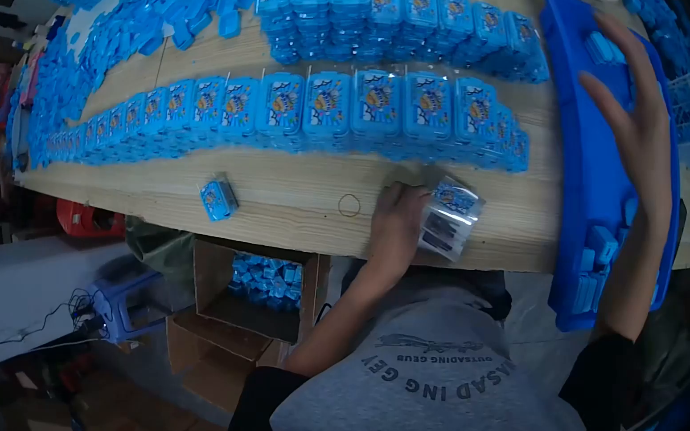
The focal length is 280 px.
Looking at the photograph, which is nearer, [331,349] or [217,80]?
[217,80]

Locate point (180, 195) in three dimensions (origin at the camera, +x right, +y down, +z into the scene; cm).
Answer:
(-31.5, -3.6, 45.8)

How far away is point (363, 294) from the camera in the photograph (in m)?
0.309

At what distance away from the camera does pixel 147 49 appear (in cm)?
44.5

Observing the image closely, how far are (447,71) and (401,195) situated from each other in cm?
22.4

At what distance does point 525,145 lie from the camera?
0.312 meters

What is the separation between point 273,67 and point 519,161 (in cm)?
41.5

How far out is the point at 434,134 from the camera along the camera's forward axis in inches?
8.25

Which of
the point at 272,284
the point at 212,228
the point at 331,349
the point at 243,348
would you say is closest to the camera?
the point at 331,349

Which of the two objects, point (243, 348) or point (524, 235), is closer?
point (524, 235)

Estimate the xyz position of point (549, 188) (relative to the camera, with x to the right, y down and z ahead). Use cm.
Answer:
(34.1, -4.1, 36.0)

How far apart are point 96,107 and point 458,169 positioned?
3.080 feet

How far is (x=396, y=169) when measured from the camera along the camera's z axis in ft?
1.268

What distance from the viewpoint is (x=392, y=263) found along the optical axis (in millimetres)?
304

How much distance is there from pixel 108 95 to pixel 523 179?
985mm

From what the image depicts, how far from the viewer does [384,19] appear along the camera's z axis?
247 mm

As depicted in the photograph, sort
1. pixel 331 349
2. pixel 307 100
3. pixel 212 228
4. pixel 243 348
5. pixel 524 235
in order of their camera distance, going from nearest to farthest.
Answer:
pixel 307 100 < pixel 331 349 < pixel 524 235 < pixel 212 228 < pixel 243 348

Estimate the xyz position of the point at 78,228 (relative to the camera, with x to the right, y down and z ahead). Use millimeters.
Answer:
(-1481, 93, 984)

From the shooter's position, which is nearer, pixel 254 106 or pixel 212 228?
pixel 254 106

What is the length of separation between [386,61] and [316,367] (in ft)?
1.435

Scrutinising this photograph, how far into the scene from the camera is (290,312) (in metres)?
1.082

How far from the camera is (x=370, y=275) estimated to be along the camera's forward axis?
31.3 centimetres

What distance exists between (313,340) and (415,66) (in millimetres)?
409
